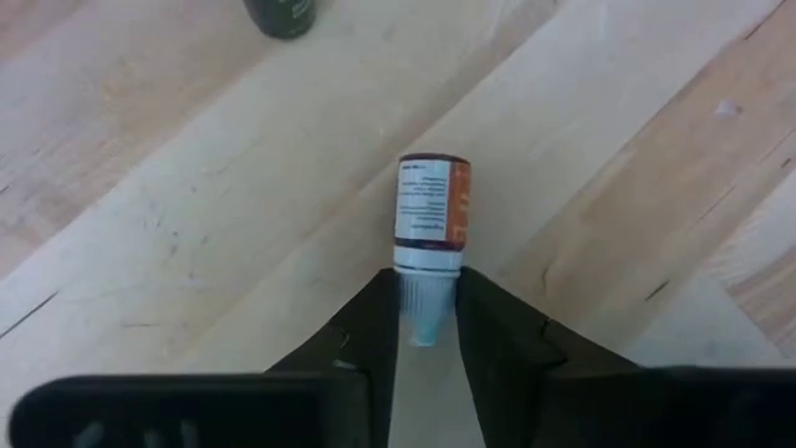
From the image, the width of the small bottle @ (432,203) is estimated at 17 mm.
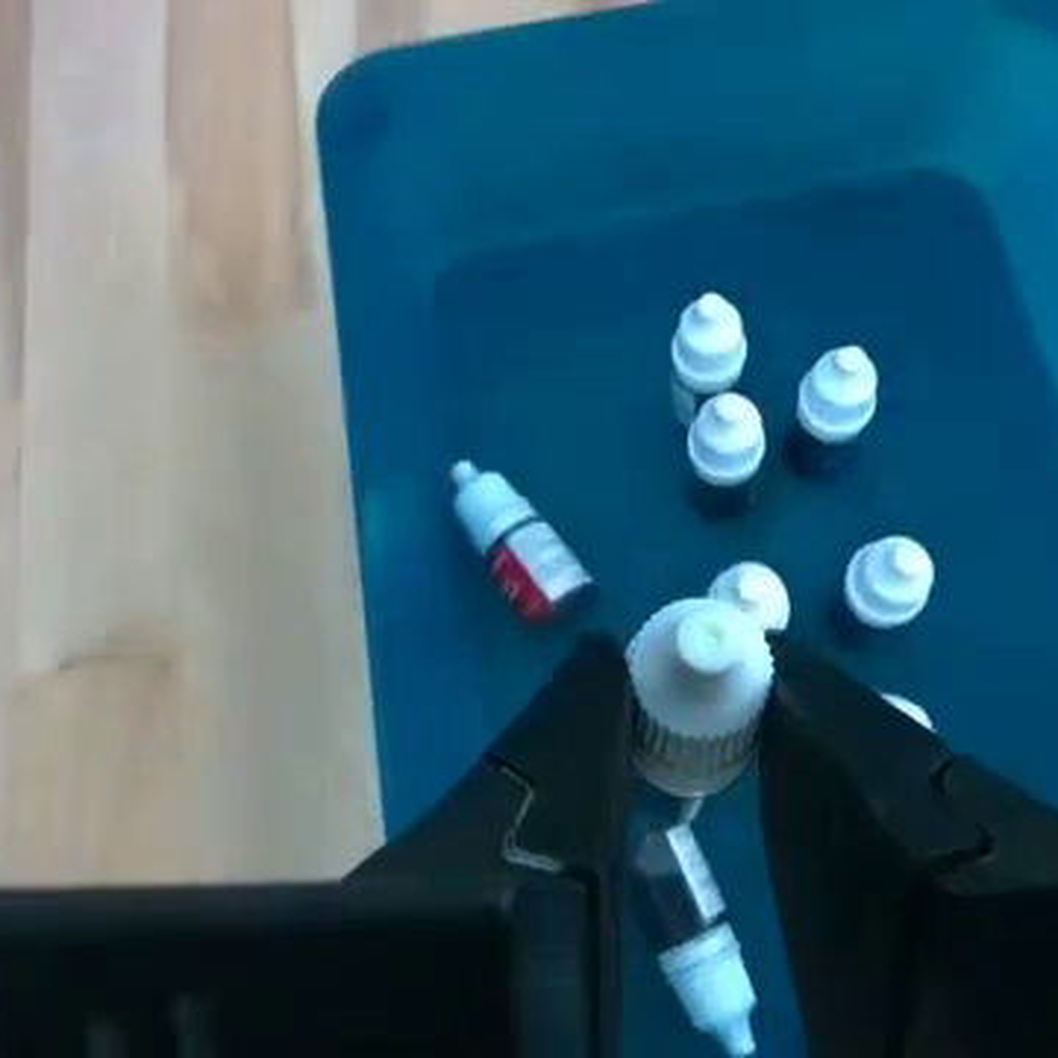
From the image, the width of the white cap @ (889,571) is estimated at 18 mm.
